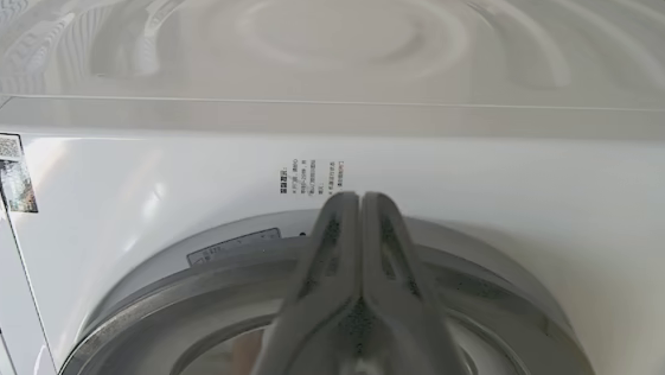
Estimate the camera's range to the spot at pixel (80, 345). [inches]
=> Approximately 17 in.
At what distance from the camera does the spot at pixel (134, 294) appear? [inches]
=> Approximately 16 in.
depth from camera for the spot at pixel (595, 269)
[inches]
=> Approximately 17 in.
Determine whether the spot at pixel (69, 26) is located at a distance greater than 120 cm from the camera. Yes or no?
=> No.
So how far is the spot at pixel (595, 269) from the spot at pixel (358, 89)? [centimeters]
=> Approximately 23 cm.
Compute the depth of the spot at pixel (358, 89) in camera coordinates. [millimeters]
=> Approximately 432 mm.
